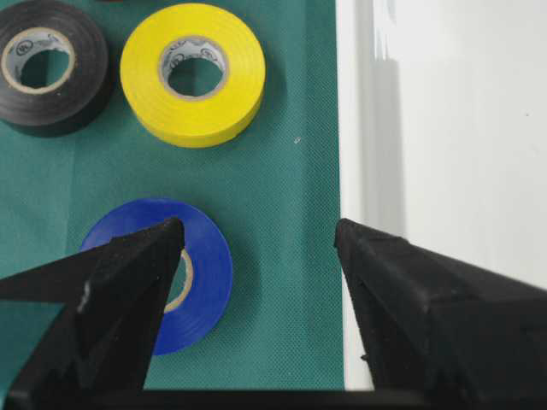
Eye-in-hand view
<question>How much distance separates the camera from the point at (478,55)?
[A] 10.5 cm
[B] 53.3 cm
[C] 18.0 cm
[D] 31.0 cm</question>
<answer>D</answer>
<question>What distance separates the point at (98,325) from the camera?
[A] 6.6 cm
[B] 9.6 cm</question>
<answer>B</answer>
<question>camera to the point at (199,254) distance pls
[A] 26.5 cm
[B] 119.2 cm
[C] 43.8 cm
[D] 72.2 cm</question>
<answer>A</answer>
